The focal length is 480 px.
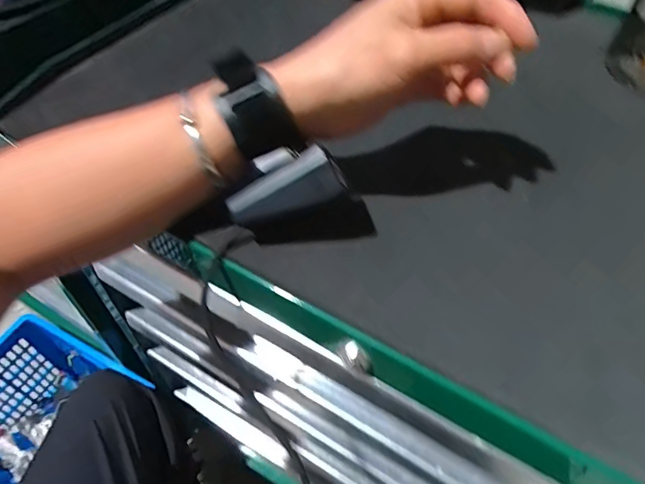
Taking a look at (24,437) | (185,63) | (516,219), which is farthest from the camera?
(24,437)

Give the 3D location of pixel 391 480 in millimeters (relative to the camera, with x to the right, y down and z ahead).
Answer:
(68, 238, 479)

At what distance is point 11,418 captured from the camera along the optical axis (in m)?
1.101

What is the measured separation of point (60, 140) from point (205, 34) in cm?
21.7

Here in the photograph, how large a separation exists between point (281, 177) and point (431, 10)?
12.4 centimetres

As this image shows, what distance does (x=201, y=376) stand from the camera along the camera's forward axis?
26.85 inches

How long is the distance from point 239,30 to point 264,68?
28.3 centimetres

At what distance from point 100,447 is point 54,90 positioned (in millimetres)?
497

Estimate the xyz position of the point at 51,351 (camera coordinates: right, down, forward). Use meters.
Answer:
(-0.608, 0.246, 1.079)

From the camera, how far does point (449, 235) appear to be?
315mm

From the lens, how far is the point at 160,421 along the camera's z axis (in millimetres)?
741

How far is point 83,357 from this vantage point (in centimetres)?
107.4

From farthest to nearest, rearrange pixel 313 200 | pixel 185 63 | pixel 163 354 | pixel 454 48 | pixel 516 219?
pixel 163 354 > pixel 185 63 > pixel 516 219 > pixel 313 200 > pixel 454 48

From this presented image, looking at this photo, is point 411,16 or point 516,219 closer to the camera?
point 411,16

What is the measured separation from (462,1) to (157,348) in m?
0.569

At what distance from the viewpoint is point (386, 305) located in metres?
0.303

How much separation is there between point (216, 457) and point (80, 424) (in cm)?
42.7

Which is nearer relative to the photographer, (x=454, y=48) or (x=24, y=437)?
(x=454, y=48)

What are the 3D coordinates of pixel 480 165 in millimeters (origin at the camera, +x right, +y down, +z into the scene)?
(120, -58, 366)

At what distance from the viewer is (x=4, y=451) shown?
3.377ft

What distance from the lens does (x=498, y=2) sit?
10.52 inches

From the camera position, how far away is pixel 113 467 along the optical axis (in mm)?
676

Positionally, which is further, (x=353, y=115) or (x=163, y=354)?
(x=163, y=354)
